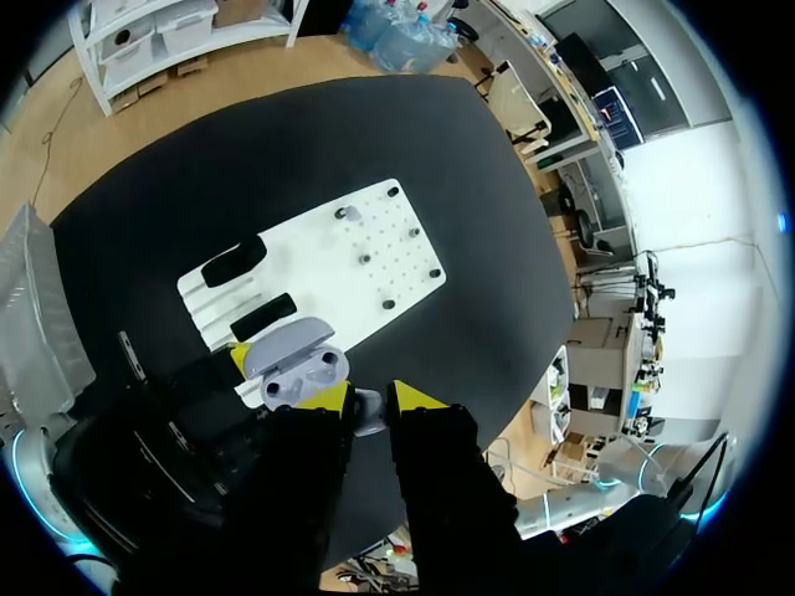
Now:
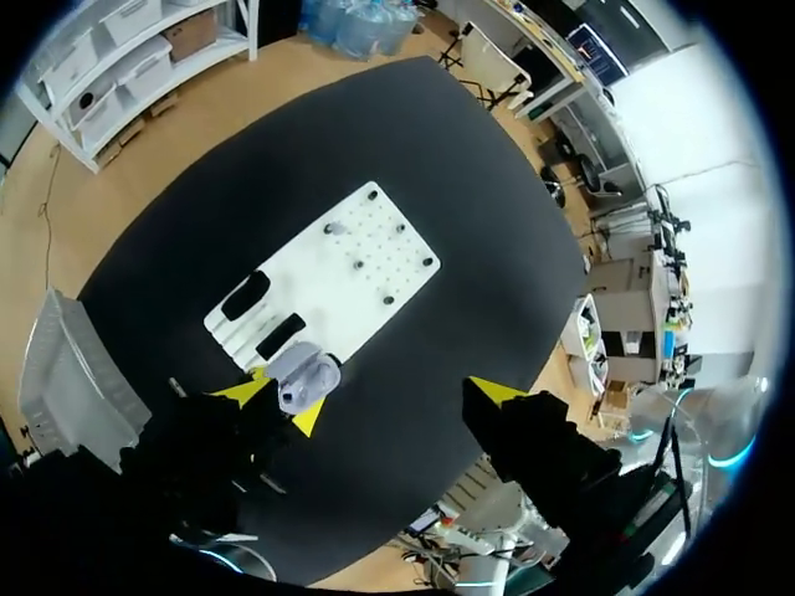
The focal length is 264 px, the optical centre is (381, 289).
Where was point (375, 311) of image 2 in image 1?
[372, 312]
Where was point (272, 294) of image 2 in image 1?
[263, 269]
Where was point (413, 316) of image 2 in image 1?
[408, 326]
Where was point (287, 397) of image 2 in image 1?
[272, 389]
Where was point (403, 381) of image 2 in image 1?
[385, 396]
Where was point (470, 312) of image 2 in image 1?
[464, 335]
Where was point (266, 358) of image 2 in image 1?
[242, 338]
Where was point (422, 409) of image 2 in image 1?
hidden
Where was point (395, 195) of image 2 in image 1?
[414, 199]
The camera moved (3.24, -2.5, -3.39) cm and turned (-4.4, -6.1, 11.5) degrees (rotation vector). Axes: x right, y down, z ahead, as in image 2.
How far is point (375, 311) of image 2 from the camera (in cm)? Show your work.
In image 1: (372, 312)
Lens distortion: small
Without the rotation = (372, 312) rotated by (4.4, 6.1, -11.5) degrees = (403, 290)
Shift in x = 403 − 375 = 28 px
Pixels from centre = 403 − 381 = 22 px
Depth = (focal length × move right − pixels from centre × move ahead) / shift = (264 × 3.24 − 22 × (-3.39)) / 28 = (855.36 − (-74.58)) / 28 = 929.94 / 28 = 33.2 cm
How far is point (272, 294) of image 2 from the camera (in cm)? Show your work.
In image 1: (263, 269)
Lens distortion: too large to triangulate
Depth ≈ 29.9 cm
